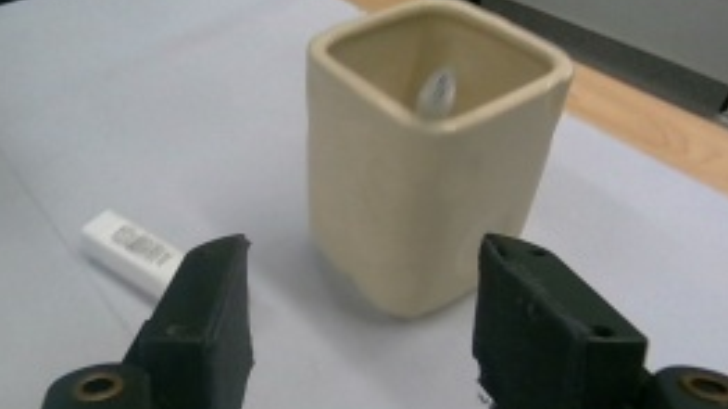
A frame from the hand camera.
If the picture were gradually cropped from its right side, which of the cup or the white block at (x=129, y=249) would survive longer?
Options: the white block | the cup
the white block
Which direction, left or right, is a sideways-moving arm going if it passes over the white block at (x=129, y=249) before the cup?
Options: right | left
right
